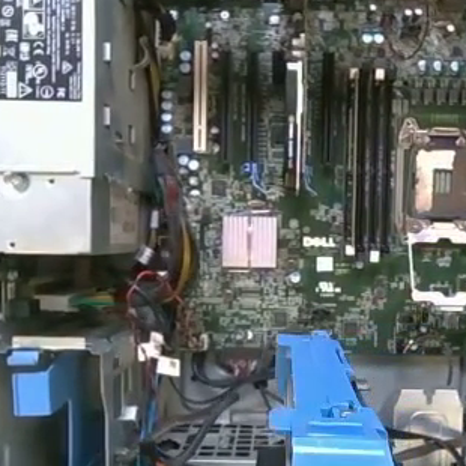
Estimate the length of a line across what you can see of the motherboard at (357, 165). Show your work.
Real size ≈ 28.8 cm
Opposite edges: (357, 0), (357, 351)
Size in the image = 351 - 0 = 351 px
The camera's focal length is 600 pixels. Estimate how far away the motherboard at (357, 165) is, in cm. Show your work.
Depth = focal length * real size / size in the image = 600 * 28.8 / 351 = 49.2 cm
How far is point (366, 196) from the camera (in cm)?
49.0
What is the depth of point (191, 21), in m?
0.48
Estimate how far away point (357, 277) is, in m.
0.50
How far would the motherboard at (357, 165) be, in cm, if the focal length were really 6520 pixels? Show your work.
Depth = focal length * real size / size in the image = 6520 * 28.8 / 351 = 535.0 cm
